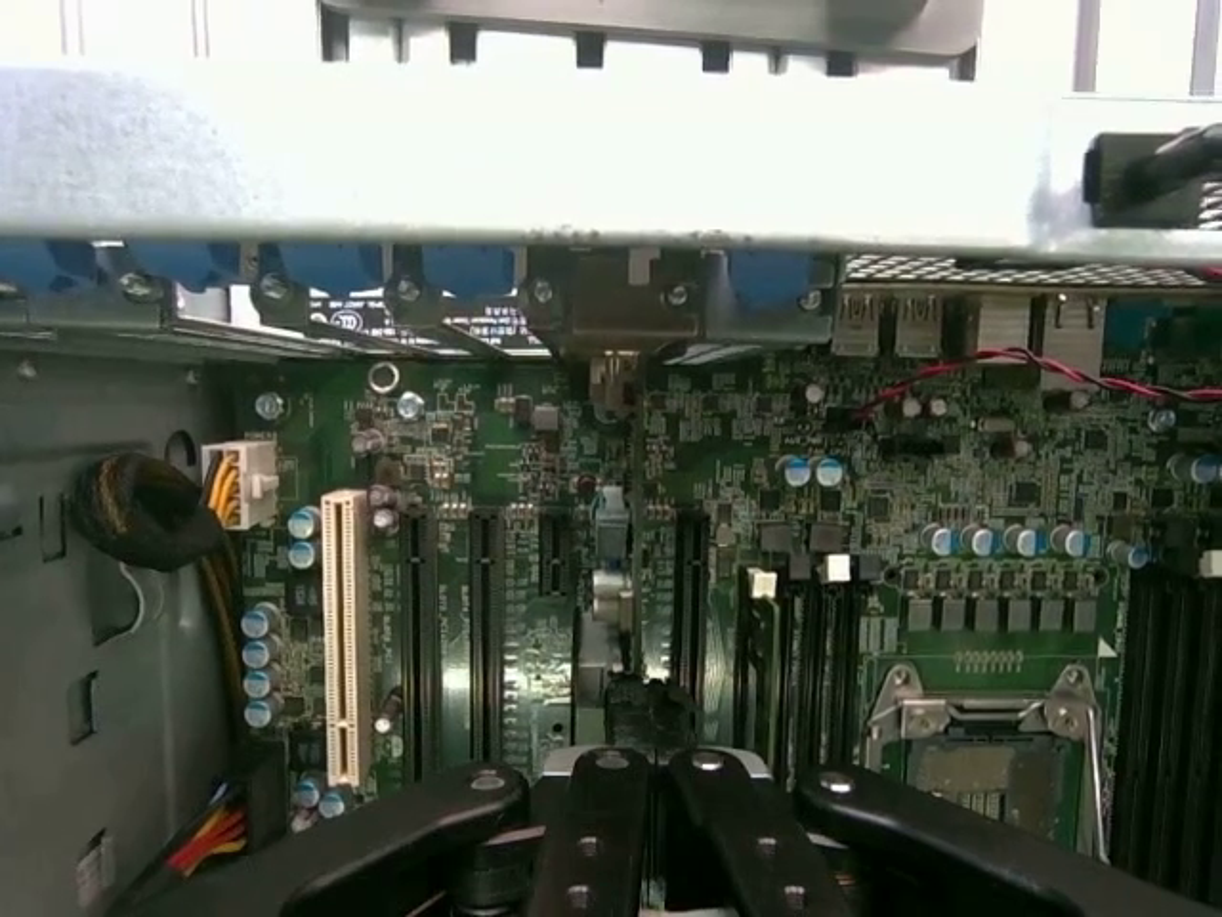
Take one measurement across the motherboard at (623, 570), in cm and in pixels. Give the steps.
True size ~ 27.5 cm
Edge pixels: (243, 566), (1133, 576)
Apparent size = sqrt((1133 - 243)**2 + (576 - 566)**2) = 890 px
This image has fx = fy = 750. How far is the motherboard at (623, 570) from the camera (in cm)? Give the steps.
Distance from the camera = focal length * true size / apparent size = 750 * 27.5 / 890 = 23.2 cm
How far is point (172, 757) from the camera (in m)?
0.203
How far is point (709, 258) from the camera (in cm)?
11.1
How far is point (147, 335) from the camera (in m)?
0.127
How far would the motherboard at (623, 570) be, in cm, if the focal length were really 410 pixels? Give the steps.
Distance from the camera = focal length * true size / apparent size = 410 * 27.5 / 890 = 12.7 cm
